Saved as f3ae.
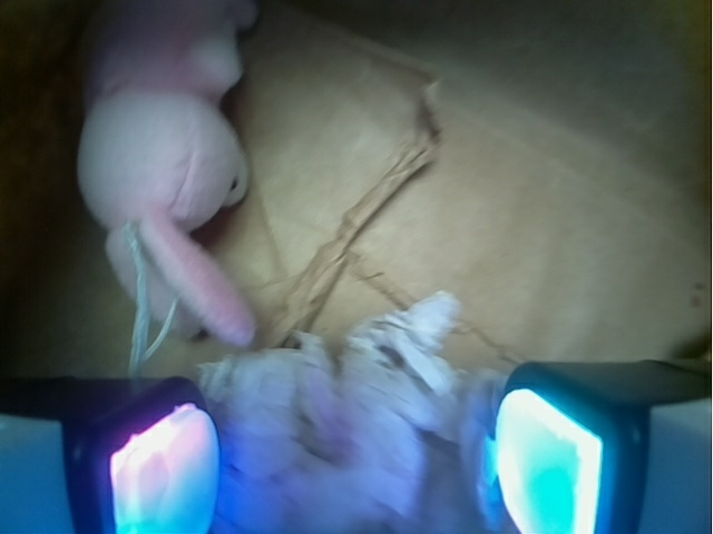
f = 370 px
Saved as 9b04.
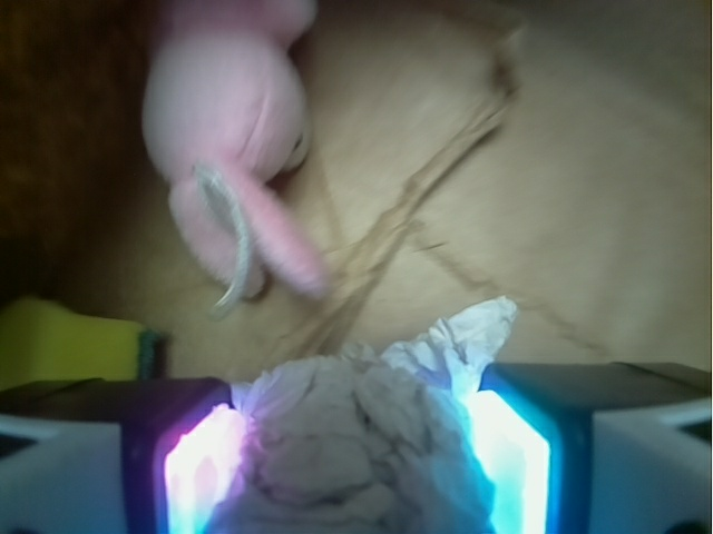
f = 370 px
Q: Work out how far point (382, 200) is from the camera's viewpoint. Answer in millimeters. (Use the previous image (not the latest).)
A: About 105mm
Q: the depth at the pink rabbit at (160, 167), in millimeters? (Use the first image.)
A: About 71mm
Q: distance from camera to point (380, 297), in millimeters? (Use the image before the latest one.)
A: About 104mm
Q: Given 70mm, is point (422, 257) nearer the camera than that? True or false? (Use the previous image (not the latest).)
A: False
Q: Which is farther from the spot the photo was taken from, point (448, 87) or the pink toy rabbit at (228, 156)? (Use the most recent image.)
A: Point (448, 87)
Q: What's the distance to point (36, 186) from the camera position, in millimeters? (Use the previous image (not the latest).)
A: About 101mm
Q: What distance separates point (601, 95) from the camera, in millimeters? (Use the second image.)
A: About 98mm
